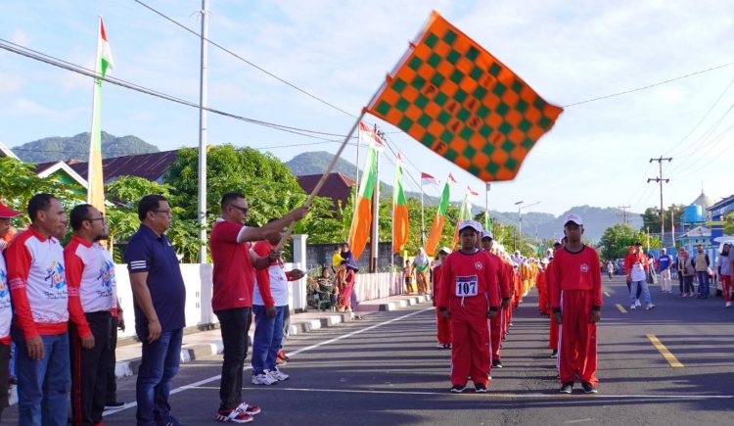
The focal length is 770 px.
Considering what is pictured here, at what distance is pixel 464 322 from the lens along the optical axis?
8.14m

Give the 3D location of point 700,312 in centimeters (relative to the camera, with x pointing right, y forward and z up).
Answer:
(783, 1814, -235)

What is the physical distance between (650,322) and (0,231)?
12833 millimetres

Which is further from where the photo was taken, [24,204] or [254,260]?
[24,204]

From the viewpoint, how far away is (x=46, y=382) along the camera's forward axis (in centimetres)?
525

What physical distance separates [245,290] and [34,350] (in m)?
1.91

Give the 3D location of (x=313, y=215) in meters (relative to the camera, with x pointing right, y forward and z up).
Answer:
(-2.53, 36.56, -0.14)

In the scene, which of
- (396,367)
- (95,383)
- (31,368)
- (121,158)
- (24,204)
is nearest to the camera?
(31,368)

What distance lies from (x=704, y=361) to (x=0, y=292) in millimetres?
8235

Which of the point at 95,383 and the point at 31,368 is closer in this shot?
the point at 31,368

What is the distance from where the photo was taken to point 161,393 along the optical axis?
19.8 ft

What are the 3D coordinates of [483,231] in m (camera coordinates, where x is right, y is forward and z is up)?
(1.69, 11.17, -0.27)

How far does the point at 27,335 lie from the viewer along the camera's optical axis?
4.96 m

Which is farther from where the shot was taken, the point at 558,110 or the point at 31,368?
the point at 558,110

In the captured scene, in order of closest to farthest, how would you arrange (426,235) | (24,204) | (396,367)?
1. (396,367)
2. (24,204)
3. (426,235)

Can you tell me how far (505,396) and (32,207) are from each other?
4.71m

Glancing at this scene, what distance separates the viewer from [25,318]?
16.3ft

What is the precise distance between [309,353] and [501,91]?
6191mm

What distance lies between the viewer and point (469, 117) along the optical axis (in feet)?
22.5

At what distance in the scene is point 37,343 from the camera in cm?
496

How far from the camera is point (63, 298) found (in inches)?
209

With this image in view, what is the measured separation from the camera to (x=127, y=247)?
18.9 feet

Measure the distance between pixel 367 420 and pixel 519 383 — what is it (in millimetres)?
2558
